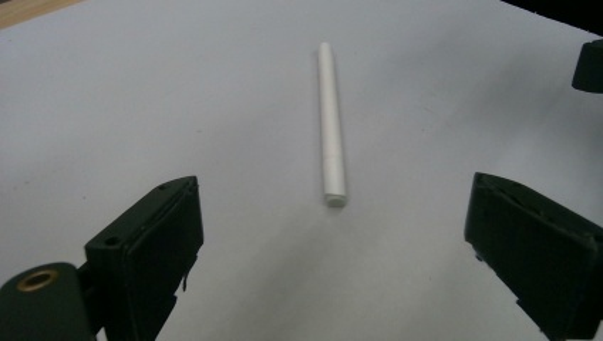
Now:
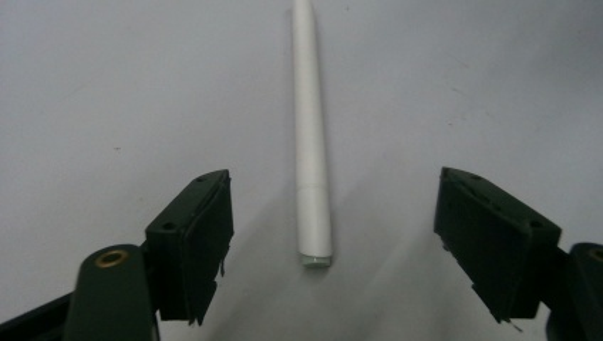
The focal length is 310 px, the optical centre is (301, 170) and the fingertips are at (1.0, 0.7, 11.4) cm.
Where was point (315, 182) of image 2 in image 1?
[335, 153]
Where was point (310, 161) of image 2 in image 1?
[331, 142]
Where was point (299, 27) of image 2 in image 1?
[323, 63]
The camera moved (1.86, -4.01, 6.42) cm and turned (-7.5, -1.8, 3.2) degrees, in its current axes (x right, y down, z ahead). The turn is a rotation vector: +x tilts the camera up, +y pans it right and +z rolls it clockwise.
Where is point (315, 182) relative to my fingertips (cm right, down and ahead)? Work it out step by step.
In image 1: (335, 153)
Lens distortion: small
Without the rotation = (335, 153) rotated by (7.5, 1.8, -3.2) degrees = (343, 109)
Parallax in y = 109 - 182 = -73 px
Pixels from centre = 109 - 170 = -61 px
Depth = (focal length × move down - pixels from centre × move ahead) / parallax = (310 × (-4.01) - (-61) × 6.42) / (-73) = (-1243.1 - (-391.62)) / (-73) = -851.48 / (-73) = 11.7 cm
Right of the camera = (x - centre x) × depth / focal length = (315 - 301) × 11.7 / 310 = 0.5 cm
Down from the camera = (y - centre y) × depth / focal length = (182 - 170) × 11.7 / 310 = 0.5 cm
From the fingertips = (right, down, depth) - fingertips = (0.5, 0.5, 11.7) - (1.0, 0.7, 11.4) = (-0.5, -0.2, 0.3) cm
Between the fingers? yes
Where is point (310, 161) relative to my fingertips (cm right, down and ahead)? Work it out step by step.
In image 1: (331, 142)
Lens distortion: small
Without the rotation = (331, 142) rotated by (7.5, 1.8, -3.2) degrees = (339, 98)
Parallax in y = 98 - 161 = -63 px
Pixels from centre = 98 - 170 = -72 px
Depth = (focal length × move down - pixels from centre × move ahead) / parallax = (310 × (-4.01) - (-72) × 6.42) / (-63) = (-1243.1 - (-462.24)) / (-63) = -780.86 / (-63) = 12.4 cm
Right of the camera = (x - centre x) × depth / focal length = (310 - 301) × 12.4 / 310 = 0.4 cm
Down from the camera = (y - centre y) × depth / focal length = (161 - 170) × 12.4 / 310 = -0.4 cm
From the fingertips = (right, down, depth) - fingertips = (0.4, -0.4, 12.4) - (1.0, 0.7, 11.4) = (-0.6, -1.1, 1.0) cm
Between the fingers? maybe
